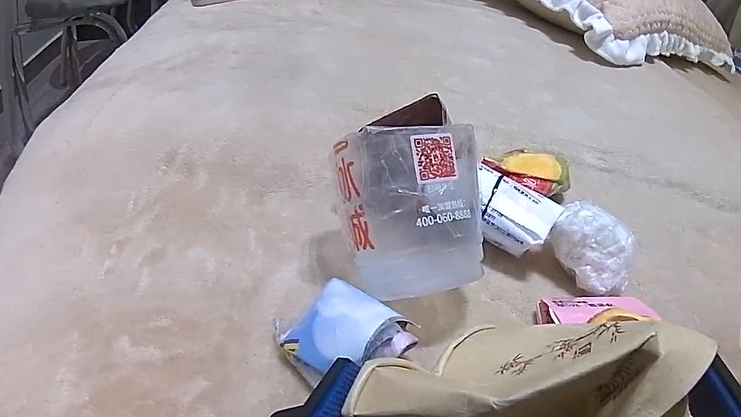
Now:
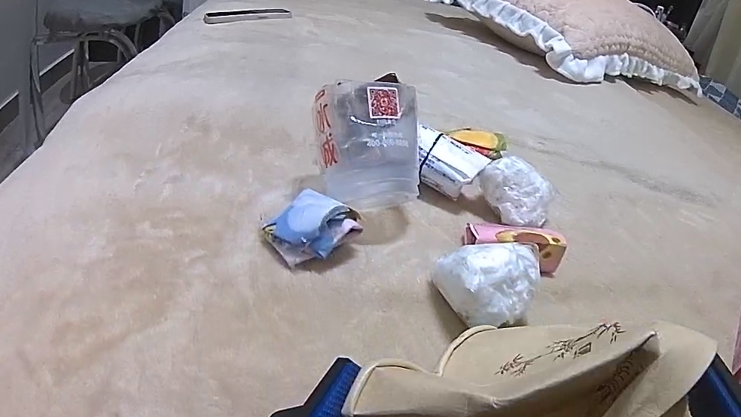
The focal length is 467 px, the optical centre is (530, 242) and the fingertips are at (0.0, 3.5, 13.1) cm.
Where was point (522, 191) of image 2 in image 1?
[605, 252]
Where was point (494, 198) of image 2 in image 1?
[569, 259]
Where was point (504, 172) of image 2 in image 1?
[584, 228]
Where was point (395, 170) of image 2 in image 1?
[455, 254]
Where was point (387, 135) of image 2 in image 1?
[443, 207]
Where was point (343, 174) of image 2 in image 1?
[384, 263]
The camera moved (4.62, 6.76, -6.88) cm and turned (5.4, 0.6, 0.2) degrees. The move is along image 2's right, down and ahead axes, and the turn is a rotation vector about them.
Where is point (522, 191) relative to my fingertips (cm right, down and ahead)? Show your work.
In image 1: (605, 252)
Lens distortion: small
Without the rotation = (605, 252) rotated by (-5.4, -0.6, -0.2) degrees = (601, 296)
Parallax in y = 296 − 191 = 105 px
Pixels from centre = 296 − 242 = 54 px
Depth = (focal length × move down − pixels from centre × move ahead) / parallax = (467 × 6.76 − 54 × (-6.88)) / 105 = (3156.92 − (-371.52)) / 105 = 3528.44 / 105 = 33.6 cm
Right of the camera = (x − centre x) × depth / focal length = (522 − 530) × 33.6 / 467 = -0.6 cm
Down from the camera = (y − centre y) × depth / focal length = (191 − 242) × 33.6 / 467 = -3.7 cm
Offset = (right, down, depth) − fingertips = (-0.6, -3.7, 33.6) − (0.0, 3.5, 13.1) = (-0.6, -7.2, 20.5) cm
Between the fingers? no
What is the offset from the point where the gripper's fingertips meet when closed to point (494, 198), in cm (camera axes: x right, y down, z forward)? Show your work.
In image 1: (569, 259)
Lens distortion: small
Without the rotation = (569, 259) rotated by (-5.4, -0.6, -0.2) degrees = (565, 303)
Parallax in y = 303 − 198 = 105 px
Pixels from centre = 303 − 242 = 61 px
Depth = (focal length × move down − pixels from centre × move ahead) / parallax = (467 × 6.76 − 61 × (-6.88)) / 105 = (3156.92 − (-419.68)) / 105 = 3576.6 / 105 = 34.1 cm
Right of the camera = (x − centre x) × depth / focal length = (494 − 530) × 34.1 / 467 = -2.6 cm
Down from the camera = (y − centre y) × depth / focal length = (198 − 242) × 34.1 / 467 = -3.2 cm
Offset = (right, down, depth) − fingertips = (-2.6, -3.2, 34.1) − (0.0, 3.5, 13.1) = (-2.6, -6.7, 21.0) cm
Between the fingers? no
